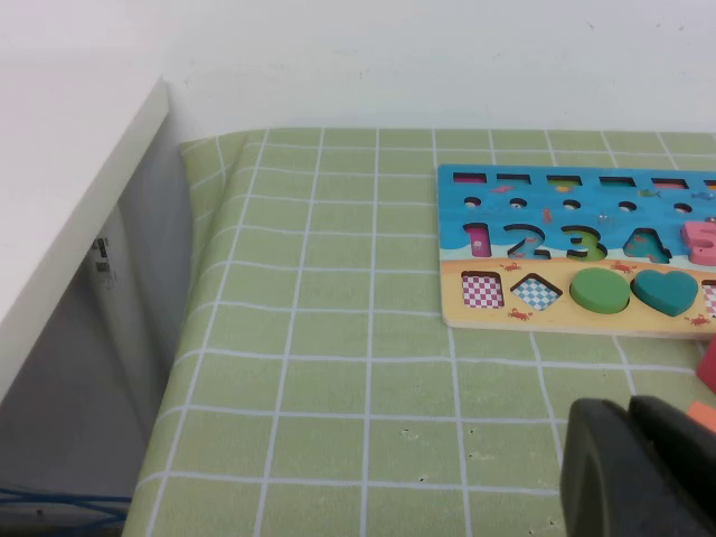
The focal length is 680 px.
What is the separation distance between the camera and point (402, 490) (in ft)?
1.03

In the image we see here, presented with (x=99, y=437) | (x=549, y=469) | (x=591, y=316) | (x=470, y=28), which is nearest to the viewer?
(x=549, y=469)

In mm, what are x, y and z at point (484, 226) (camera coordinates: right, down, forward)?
(86, -34, 472)

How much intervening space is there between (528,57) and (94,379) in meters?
0.55

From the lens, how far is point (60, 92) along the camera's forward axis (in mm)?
567

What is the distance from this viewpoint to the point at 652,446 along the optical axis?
0.10 metres

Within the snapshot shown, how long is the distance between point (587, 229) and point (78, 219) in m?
0.34

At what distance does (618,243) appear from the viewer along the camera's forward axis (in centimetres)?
45.2

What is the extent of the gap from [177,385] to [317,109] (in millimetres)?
310

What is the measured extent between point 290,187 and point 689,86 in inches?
13.41

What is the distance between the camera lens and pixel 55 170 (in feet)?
1.56

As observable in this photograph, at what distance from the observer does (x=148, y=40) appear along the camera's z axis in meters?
0.57

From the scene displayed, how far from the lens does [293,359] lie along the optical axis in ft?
1.24

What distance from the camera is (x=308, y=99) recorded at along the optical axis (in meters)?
0.59

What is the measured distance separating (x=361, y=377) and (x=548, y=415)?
99 mm

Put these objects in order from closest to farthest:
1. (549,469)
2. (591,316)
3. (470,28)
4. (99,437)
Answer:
(549,469) < (591,316) < (470,28) < (99,437)

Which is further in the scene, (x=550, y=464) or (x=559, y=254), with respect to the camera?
(x=559, y=254)

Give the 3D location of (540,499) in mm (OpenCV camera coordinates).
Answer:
(82, 102, 311)

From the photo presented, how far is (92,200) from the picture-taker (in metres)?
0.46

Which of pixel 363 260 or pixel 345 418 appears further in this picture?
pixel 363 260

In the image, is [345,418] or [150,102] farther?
[150,102]

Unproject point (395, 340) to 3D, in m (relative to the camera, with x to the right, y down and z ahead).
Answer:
(0.020, 0.038, 0.391)

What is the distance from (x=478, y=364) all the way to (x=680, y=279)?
0.14 m
